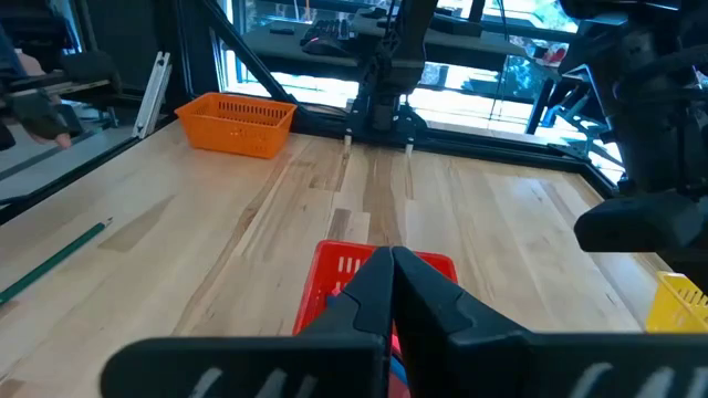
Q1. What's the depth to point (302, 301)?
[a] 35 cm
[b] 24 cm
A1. [b]

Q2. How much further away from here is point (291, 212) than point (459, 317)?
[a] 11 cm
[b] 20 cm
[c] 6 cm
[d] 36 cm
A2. [d]

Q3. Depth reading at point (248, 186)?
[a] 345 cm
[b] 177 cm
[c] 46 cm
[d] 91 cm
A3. [c]

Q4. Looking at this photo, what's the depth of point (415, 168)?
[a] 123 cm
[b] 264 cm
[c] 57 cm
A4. [c]

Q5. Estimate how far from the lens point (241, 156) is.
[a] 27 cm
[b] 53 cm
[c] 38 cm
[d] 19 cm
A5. [b]

